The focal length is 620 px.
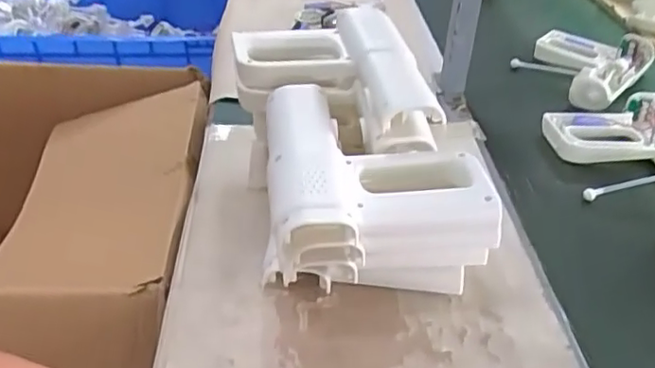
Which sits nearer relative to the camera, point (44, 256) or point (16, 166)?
point (44, 256)

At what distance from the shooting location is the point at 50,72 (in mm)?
931

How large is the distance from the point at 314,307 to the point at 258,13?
76.1 cm

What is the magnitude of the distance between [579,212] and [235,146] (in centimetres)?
40.6

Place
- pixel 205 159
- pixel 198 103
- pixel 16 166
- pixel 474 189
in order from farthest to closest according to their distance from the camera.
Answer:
pixel 16 166, pixel 198 103, pixel 205 159, pixel 474 189

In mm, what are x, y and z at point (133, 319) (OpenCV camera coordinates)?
(-170, 120, 567)

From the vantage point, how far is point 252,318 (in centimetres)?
53.5

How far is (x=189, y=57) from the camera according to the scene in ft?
3.793

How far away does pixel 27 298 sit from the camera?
22.07 inches

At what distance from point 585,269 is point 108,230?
0.569 m

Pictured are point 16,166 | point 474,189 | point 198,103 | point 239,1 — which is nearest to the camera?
point 474,189

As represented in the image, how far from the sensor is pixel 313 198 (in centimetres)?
47.7

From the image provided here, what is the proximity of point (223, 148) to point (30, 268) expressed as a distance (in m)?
0.291

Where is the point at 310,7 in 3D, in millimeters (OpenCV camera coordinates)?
(-28, -317, 1121)

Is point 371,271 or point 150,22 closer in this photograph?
point 371,271

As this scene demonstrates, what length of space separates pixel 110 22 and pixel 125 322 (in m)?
0.982

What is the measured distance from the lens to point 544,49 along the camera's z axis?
3.366 feet

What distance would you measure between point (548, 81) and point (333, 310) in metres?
0.633

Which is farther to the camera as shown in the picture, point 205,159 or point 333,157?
point 205,159

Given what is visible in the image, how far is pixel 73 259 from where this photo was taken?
30.84 inches

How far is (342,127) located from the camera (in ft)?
2.315

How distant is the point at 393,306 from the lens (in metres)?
0.539

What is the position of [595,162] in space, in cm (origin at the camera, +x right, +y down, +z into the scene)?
(33.4, -2.7, 74.2)
